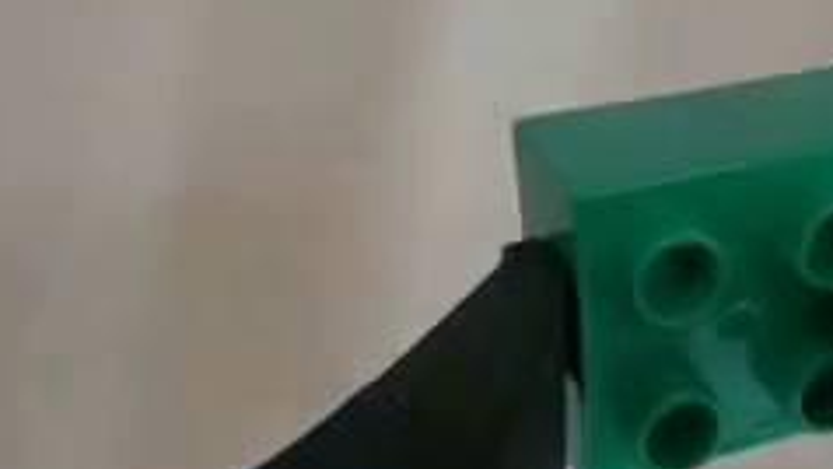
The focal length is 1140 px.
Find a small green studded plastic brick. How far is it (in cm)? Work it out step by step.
Pixel: (736, 264)
Edge pixels: (724, 84), (783, 436)
Size in pixels = √((783 − 724)² + (436 − 84)²) = 357 px
Physical size ≈ 3.3 cm
Distance = focal length × physical size ÷ size in pixels = 1140 × 3.3 ÷ 357 = 10.5 cm
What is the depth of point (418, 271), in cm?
23.4
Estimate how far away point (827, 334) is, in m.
0.103
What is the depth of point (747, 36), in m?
0.275
